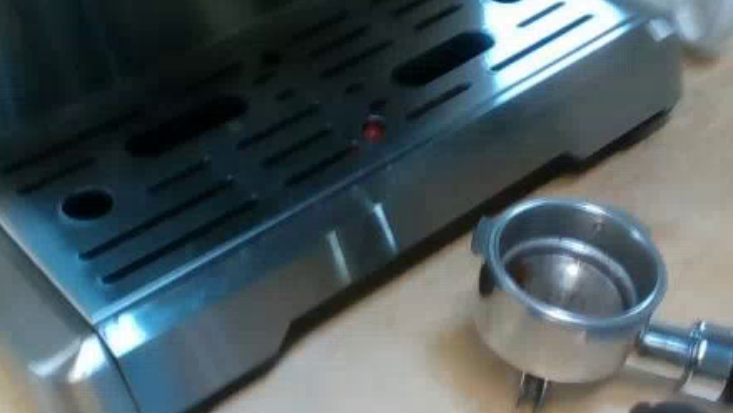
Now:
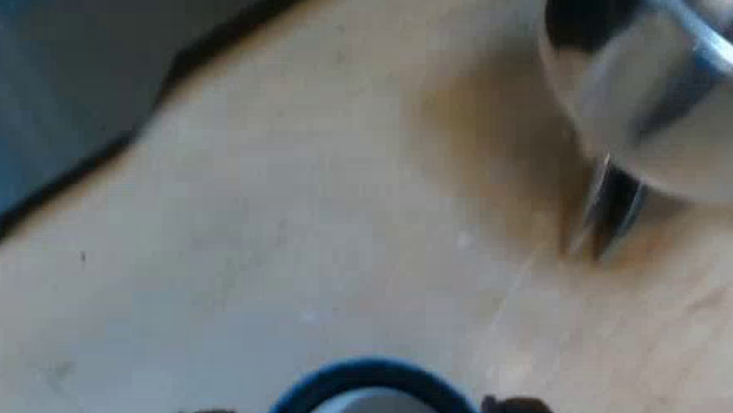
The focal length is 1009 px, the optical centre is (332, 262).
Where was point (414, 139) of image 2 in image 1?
[430, 361]
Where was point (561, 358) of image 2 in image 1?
out of view
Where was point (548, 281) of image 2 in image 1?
out of view
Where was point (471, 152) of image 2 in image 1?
[462, 368]
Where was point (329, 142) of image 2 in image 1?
[381, 364]
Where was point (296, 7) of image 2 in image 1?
[367, 294]
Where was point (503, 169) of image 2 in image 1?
[480, 376]
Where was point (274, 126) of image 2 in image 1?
[351, 357]
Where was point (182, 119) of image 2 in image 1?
[302, 355]
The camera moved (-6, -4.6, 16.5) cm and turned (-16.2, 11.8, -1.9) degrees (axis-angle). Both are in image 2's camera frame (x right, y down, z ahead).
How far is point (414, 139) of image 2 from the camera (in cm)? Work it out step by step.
Same point in image 1: (430, 361)
Lens distortion: small
Without the rotation = (430, 361) rotated by (16.2, -11.8, 1.9) degrees = (221, 72)
Parallax in x = 221 - 414 = -193 px
Pixels from centre = 221 - 332 = -111 px
Depth = (focal length × move right - pixels from centre × move ahead) / parallax = (1009 × (-6) - (-111) × 16.5) / (-193) = (-6054 - (-1831.5)) / (-193) = -4222.5 / (-193) = 21.9 cm
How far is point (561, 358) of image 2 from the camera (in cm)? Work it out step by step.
Same point in image 1: out of view, so can't triangulate
Estimated depth ≈ 19.9 cm
